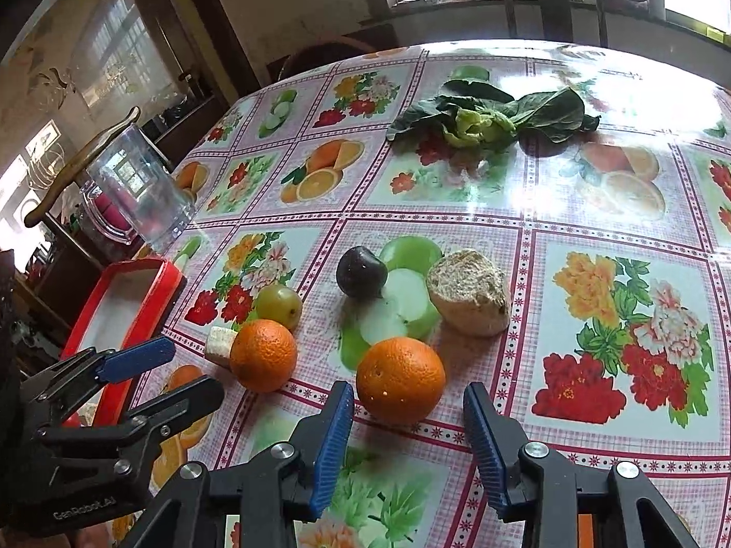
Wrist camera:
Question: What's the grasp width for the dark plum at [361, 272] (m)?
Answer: 0.029 m

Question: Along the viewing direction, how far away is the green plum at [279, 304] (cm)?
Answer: 16.0 cm

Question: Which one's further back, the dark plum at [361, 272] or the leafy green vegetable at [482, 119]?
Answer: the leafy green vegetable

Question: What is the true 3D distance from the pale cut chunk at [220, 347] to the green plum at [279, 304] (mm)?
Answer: 43 mm

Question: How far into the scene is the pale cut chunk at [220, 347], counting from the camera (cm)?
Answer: 15.3 cm

